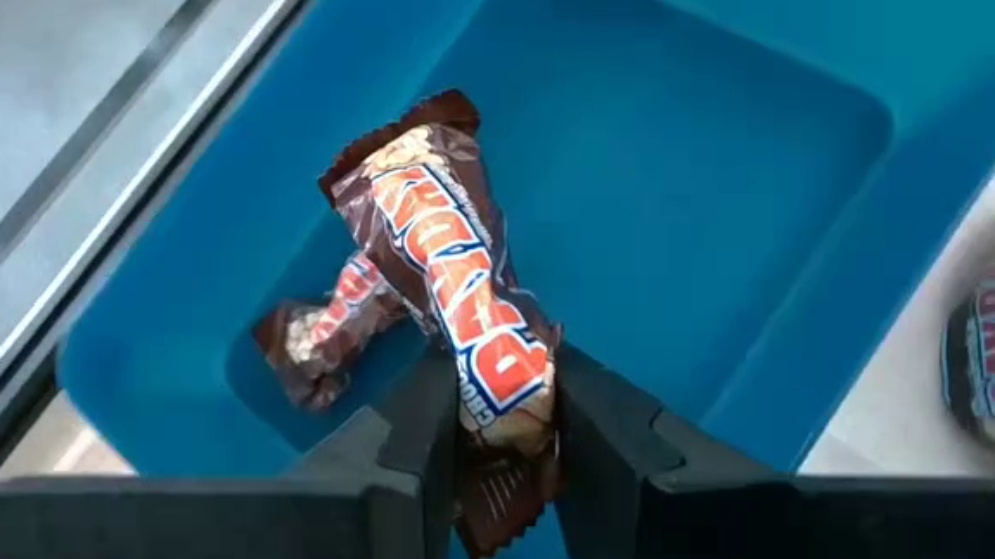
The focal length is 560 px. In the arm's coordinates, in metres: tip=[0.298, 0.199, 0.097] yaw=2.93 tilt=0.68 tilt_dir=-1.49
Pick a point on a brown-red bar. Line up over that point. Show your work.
Brown-red bar: pixel (459, 298)
Where the gripper would land: (497, 359)
Gap right in the picture ≈ -0.002 m
Gap up in the picture ≈ 0.007 m
Picture right, in the arm's axes = (cos(yaw), sin(yaw)) = (cos(2.93), sin(2.93)) = (-0.978, 0.210)
Picture up, in the arm's axes = (-sin(yaw), cos(yaw)) = (-0.210, -0.978)
Move = gap right × picture right + gap up × picture up = -0.002 × (-0.978, 0.210) + 0.007 × (-0.210, -0.978) = (0.000, -0.007) m
Goal = tip + move = (0.298, 0.199) + (0.000, -0.007) = (0.298, 0.192) m
Length of the move = √(0.000² + (-0.007)²) = 0.007 m
Lined up before moving (within 0.02 m)? 0.007 < 0.02, so yes
